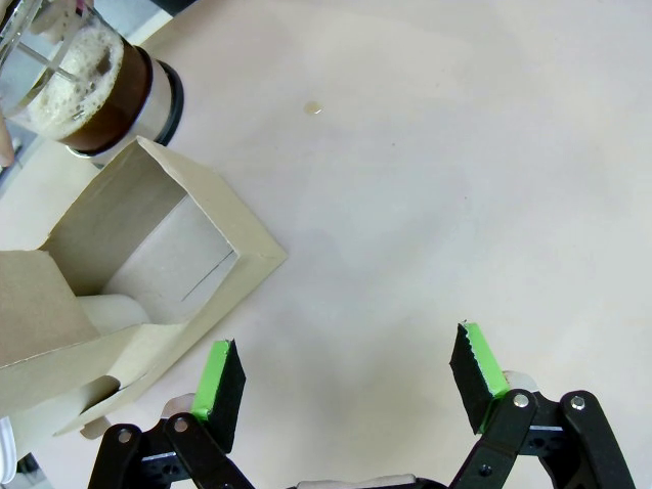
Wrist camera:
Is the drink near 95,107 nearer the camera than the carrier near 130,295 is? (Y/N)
Y
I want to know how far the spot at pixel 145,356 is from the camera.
Its depth is about 19.0 centimeters.
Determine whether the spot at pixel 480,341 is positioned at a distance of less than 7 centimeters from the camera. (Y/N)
N
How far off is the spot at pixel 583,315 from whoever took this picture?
The depth is 21.2 centimeters.
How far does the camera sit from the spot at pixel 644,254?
I'd say 20.6 centimeters.
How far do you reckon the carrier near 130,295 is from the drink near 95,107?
That's roughly 14.3 centimeters.
